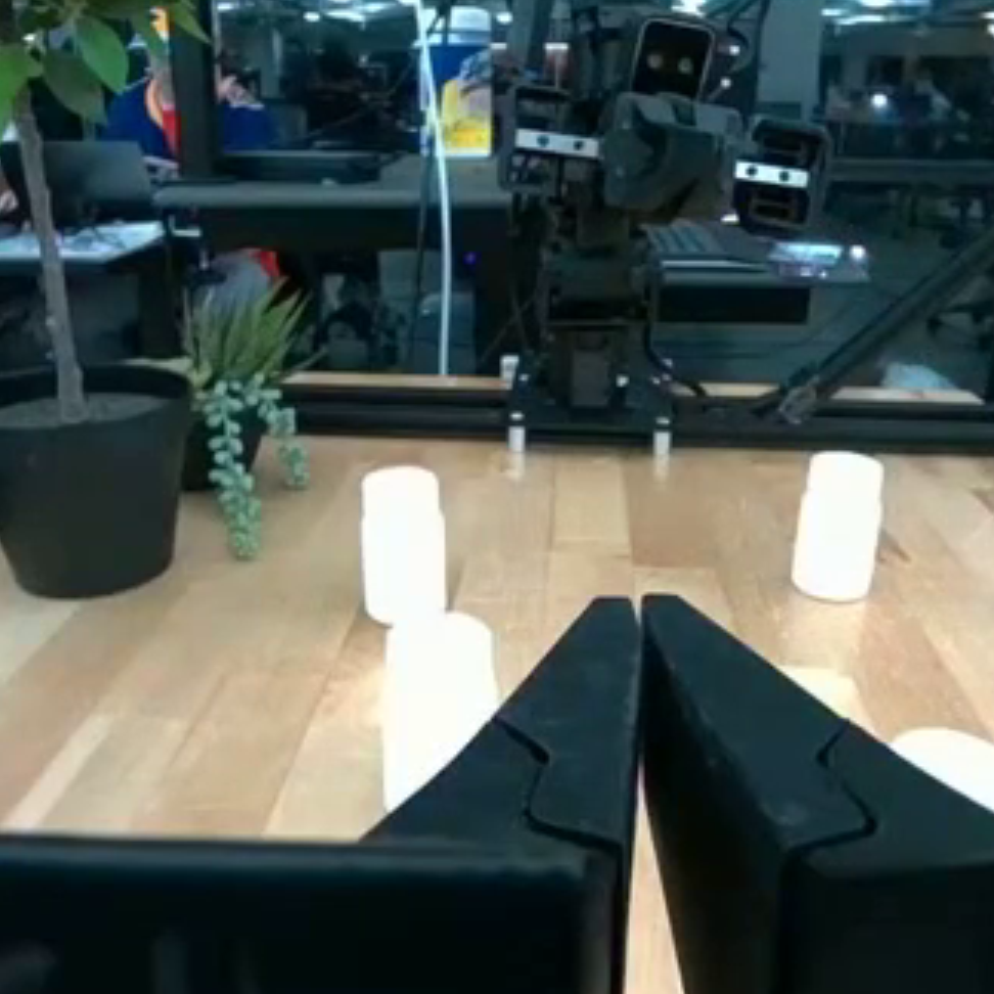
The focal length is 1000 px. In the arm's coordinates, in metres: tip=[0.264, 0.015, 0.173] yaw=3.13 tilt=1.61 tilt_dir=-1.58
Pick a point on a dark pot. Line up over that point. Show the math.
Dark pot: at (72, 480)
Where the gripper would land: below the picture
Offset right in the picture: about -0.215 m
Offset up in the picture: about 0.344 m
Picture right, in the arm's axes = (cos(yaw), sin(yaw)) = (cos(3.13), sin(3.13)) = (-1.000, 0.012)
Picture up, in the arm's axes = (-sin(yaw), cos(yaw)) = (-0.012, -1.000)
Move = offset right * picture right + offset up * picture up = -0.215 * (-1.000, 0.012) + 0.344 * (-0.012, -1.000) = (0.211, -0.347) m
Goal = tip + move = (0.264, 0.015) + (0.211, -0.347) = (0.475, -0.332) m
Distance to move = sqrt(0.211^2 + (-0.347)^2) = 0.406 m
Already lined up (within 0.02 m)? 0.406 >= 0.02, so no
